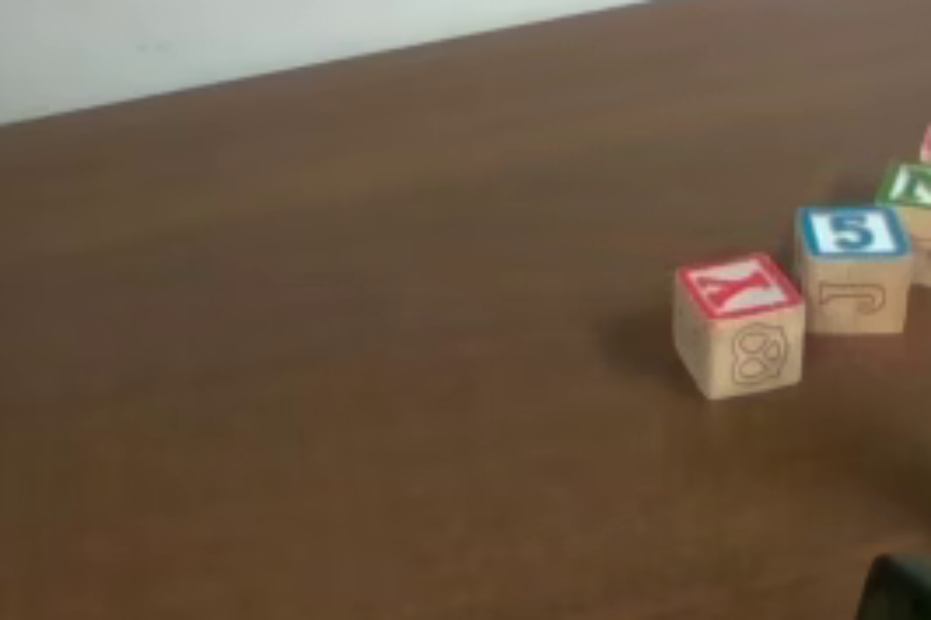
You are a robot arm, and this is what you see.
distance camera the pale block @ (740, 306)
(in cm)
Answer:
The depth of the pale block @ (740, 306) is 34.0 cm.
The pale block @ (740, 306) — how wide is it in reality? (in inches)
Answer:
The pale block @ (740, 306) is approximately 1.5 in in width.
